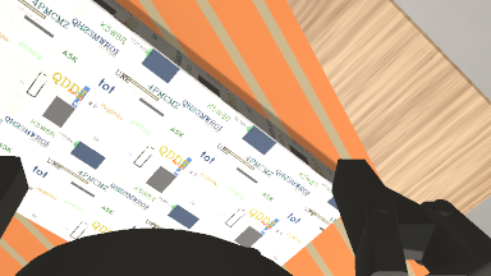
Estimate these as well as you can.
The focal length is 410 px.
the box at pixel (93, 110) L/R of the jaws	Left.
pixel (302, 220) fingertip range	151 mm.
